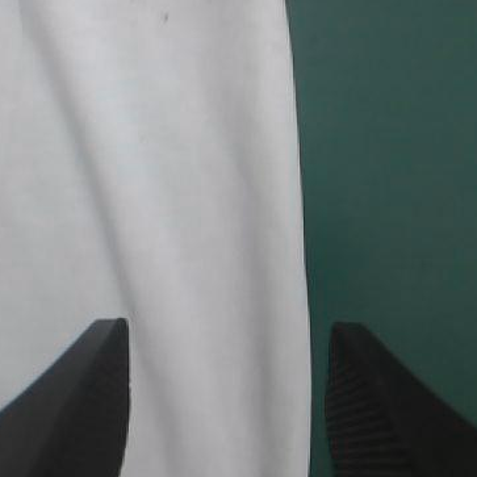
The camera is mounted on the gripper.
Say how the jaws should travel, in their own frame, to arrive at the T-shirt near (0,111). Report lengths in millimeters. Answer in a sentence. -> To touch the T-shirt near (0,111), the robot must shift its gripper 98 millimetres left, 8 millimetres up and 175 millimetres forward.
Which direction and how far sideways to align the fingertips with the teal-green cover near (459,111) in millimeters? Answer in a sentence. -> The TCP must translate sideways to align with the teal-green cover near (459,111), by 99 millimetres right.
